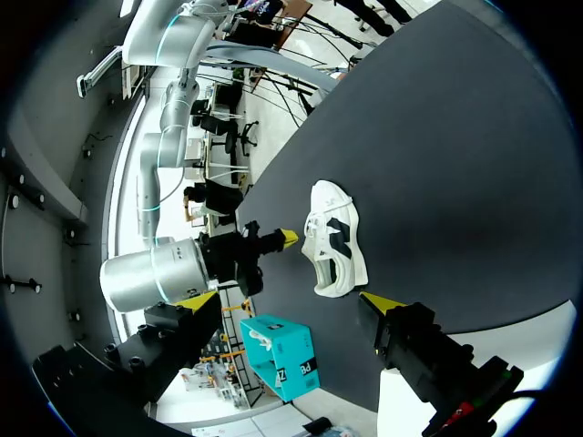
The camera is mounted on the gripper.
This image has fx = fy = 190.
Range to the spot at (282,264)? Maybe 76.4 centimetres.
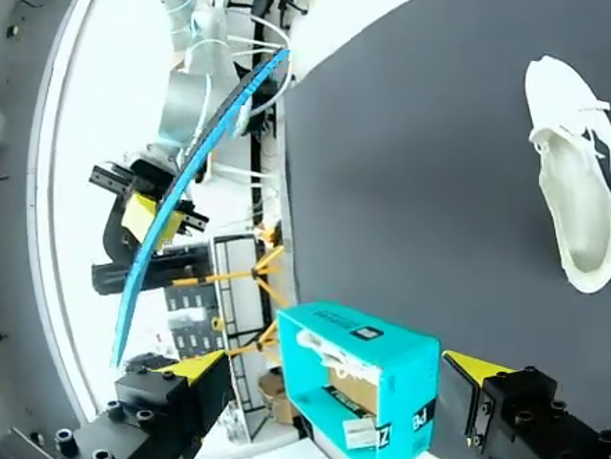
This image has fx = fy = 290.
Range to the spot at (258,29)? Maybe 321.4 centimetres.
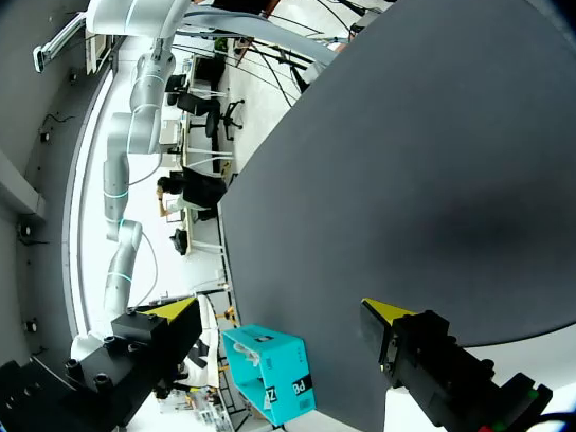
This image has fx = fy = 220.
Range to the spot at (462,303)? Maybe 25.5 centimetres.
